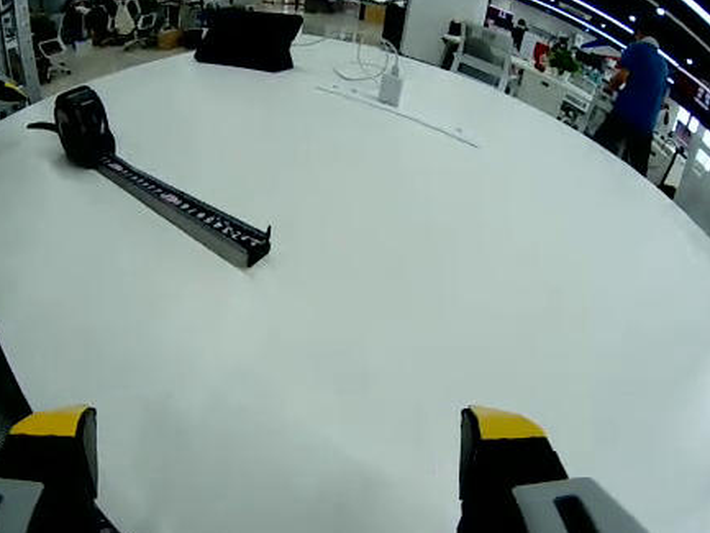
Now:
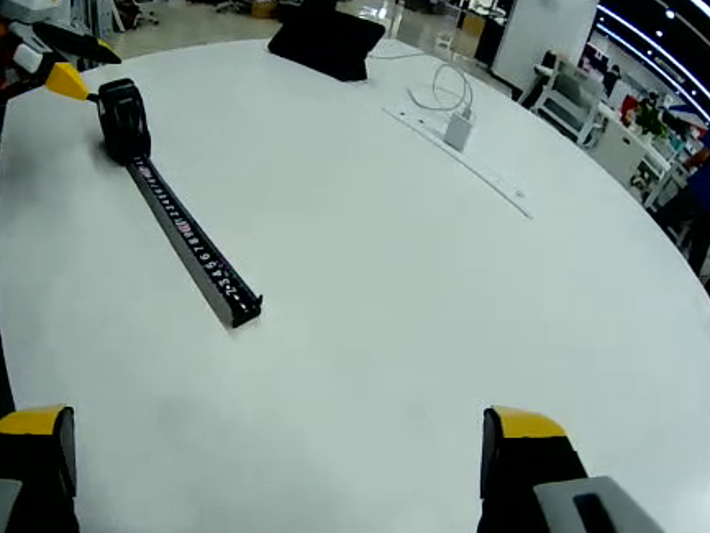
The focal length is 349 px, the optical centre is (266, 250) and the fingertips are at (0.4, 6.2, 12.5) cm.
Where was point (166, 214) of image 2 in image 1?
[148, 193]
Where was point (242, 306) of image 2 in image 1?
[252, 244]
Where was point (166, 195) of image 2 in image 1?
[143, 179]
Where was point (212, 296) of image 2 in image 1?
[217, 244]
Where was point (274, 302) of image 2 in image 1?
[277, 241]
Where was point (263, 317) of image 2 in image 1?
[273, 253]
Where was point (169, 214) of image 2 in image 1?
[151, 192]
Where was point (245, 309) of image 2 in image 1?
[256, 245]
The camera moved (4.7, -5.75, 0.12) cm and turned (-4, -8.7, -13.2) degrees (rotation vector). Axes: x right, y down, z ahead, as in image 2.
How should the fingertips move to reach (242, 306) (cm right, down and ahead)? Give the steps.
Match in image 1: (252, 244)
Lens distortion: small
Corrected for the turn = (252, 244) rotated by (4, 8.7, 13.2) degrees = (309, 223)
Shift in y = 223 − 306 = -83 px
Pixels from centre = 223 − 250 = -27 px
Depth = (focal length × move down − pixels from centre × move ahead) ÷ shift = (349 × (-5.75) − (-27) × 0.12) ÷ (-83) = (-2006.75 − (-3.24)) ÷ (-83) = -2003.51 ÷ (-83) = 24.1 cm
Right of the camera = (x − centre x) × depth ÷ focal length = (242 − 266) × 24.1 ÷ 349 = -1.7 cm
Down from the camera = (y − centre y) × depth ÷ focal length = (306 − 250) × 24.1 ÷ 349 = 3.9 cm
Offset = (right, down, depth) − fingertips = (-1.7, 3.9, 24.1) − (0.4, 6.2, 12.5) = (-2.1, -2.3, 11.6) cm
Would closing now pinch that exact spot? no
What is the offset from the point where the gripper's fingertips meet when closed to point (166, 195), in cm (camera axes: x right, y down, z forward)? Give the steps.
Match in image 1: (143, 179)
Lens distortion: too large to triangulate
Estimated depth ≈ 31.9 cm
Right of the camera ≈ -9.5 cm
Down from the camera ≈ -5.2 cm
Offset = (right, down, depth) − fingertips = (-9.5, -5.2, 31.9) − (0.4, 6.2, 12.5) = (-9.9, -11.4, 19.4) cm
Would closing now pinch that exact spot? no
